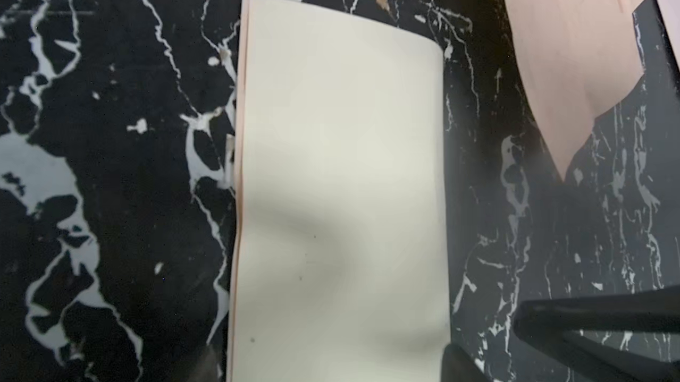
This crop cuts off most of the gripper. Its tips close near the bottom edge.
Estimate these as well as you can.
the sheet located at (573, 35) forward distance from tips along the approach axis: 19.4 centimetres
end effector line-up move for the sheet located at (573, 35): 16.8 centimetres right, then 5.0 centimetres up
remaining stroke from the fingertips to the paper located at (339, 334): 3.2 centimetres
fingertip-to-paper located at (339, 334) lateral offset: 0.3 centimetres right
